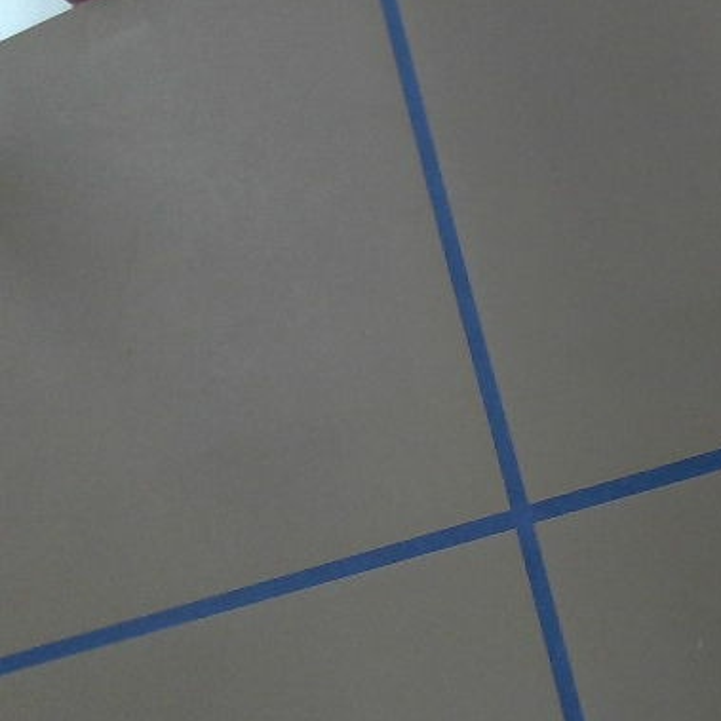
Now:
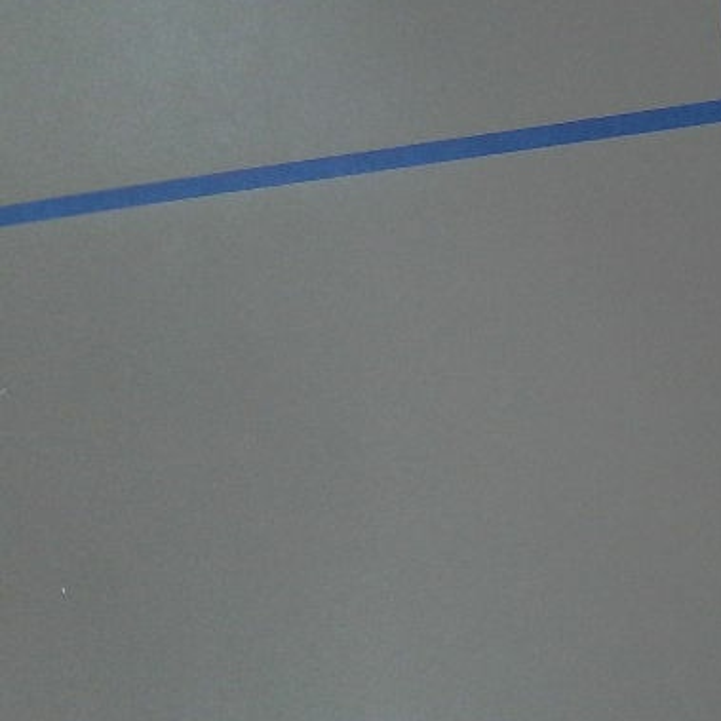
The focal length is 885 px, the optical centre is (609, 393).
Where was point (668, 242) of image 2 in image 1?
[474, 642]
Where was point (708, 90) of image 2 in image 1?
[489, 507]
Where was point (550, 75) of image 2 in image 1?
[364, 509]
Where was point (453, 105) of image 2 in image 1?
[291, 544]
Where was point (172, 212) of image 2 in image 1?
[86, 660]
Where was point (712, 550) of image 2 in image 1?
out of view
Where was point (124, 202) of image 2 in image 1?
[50, 656]
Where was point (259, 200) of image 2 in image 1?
[151, 643]
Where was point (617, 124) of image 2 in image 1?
[420, 544]
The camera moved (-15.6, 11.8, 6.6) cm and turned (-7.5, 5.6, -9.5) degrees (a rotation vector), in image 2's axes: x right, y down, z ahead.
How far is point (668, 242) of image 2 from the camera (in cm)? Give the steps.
In image 1: (474, 642)
Lens distortion: small
With the camera's turn undone = (474, 642) rotated by (7.5, -5.6, 9.5) degrees = (359, 493)
Parallax in x = 359 − 668 = -309 px
Pixels from centre = 359 − 609 = -250 px
Depth = (focal length × move right − pixels from centre × move ahead) / parallax = (885 × (-15.6) − (-250) × 6.6) / (-309) = (-13806 − (-1650)) / (-309) = -12156 / (-309) = 39.3 cm
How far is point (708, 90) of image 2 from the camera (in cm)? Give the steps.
In image 1: (489, 507)
Lens distortion: small
With the camera's turn undone = (489, 507) rotated by (7.5, -5.6, 9.5) degrees = (393, 363)
Parallax in x = 393 − 708 = -315 px
Pixels from centre = 393 − 609 = -216 px
Depth = (focal length × move right − pixels from centre × move ahead) / parallax = (885 × (-15.6) − (-216) × 6.6) / (-315) = (-13806 − (-1425.6)) / (-315) = -12380.4 / (-315) = 39.3 cm
